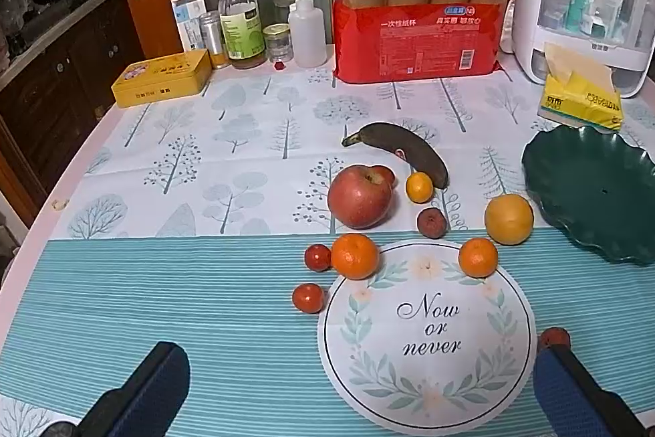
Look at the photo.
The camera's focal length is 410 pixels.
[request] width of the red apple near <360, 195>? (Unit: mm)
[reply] Around 63 mm across.
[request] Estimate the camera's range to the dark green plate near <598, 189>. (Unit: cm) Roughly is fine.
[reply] It's 46 cm away.
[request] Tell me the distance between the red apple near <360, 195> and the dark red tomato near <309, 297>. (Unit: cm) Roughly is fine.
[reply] It's about 11 cm.
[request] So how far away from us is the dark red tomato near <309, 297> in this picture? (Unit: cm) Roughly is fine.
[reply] It's 37 cm away.
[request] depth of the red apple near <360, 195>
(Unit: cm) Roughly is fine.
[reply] Depth: 41 cm.
